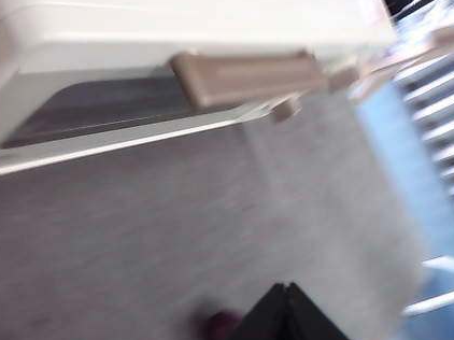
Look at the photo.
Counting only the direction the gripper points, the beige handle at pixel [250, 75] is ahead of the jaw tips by 173 mm.
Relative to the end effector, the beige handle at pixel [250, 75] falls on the left.
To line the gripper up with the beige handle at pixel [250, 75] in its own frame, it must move 41 mm up.
